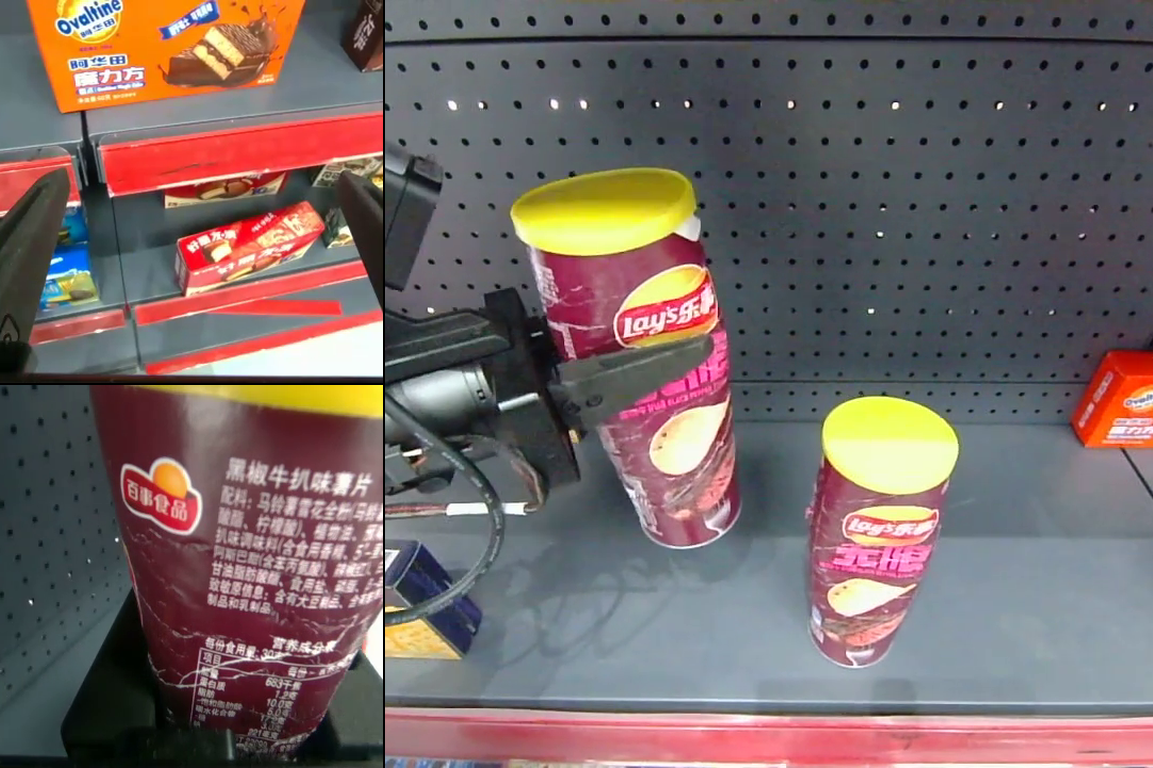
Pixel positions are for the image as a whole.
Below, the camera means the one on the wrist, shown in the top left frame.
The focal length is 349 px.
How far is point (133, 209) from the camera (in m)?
0.672
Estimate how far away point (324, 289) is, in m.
0.974
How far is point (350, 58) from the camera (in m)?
0.312
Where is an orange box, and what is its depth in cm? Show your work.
Location: (159, 48)
Edges: (42, 56), (284, 56)
Size in pixels = 284 - 42 = 242 px
True size ≈ 17.3 cm
Depth = focal length × true size / size in pixels = 349 × 17.3 / 242 = 24.9 cm
